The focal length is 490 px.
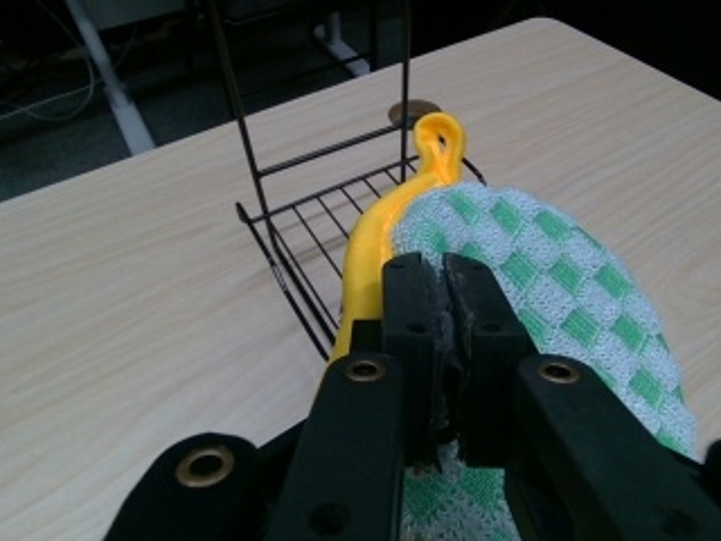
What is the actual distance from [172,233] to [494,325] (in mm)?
326

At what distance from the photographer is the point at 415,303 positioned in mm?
90

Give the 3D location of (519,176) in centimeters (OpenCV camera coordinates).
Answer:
(12.6, -7.4, 38.1)

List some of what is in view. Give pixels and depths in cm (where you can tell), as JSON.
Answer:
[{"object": "cloth", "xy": [550, 282], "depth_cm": 14.1}, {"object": "black wire rack", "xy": [300, 215]}, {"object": "small dark round disc", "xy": [413, 111]}]

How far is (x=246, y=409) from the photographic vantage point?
27.3cm

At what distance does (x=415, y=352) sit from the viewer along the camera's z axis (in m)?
0.08

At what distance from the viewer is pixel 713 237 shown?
1.083 feet

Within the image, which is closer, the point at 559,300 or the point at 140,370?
the point at 559,300

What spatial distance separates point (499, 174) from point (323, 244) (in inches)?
6.02

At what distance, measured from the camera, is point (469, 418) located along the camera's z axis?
0.263 feet

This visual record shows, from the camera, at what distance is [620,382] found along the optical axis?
0.13 metres

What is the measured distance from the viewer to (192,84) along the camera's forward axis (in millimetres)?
1771

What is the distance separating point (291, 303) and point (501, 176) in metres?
0.19

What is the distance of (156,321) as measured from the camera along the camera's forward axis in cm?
31.5

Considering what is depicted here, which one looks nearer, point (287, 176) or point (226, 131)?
point (287, 176)

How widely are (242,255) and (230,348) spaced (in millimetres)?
74

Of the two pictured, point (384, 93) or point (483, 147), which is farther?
point (384, 93)

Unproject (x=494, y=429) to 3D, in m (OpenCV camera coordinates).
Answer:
(0.022, 0.026, 0.080)
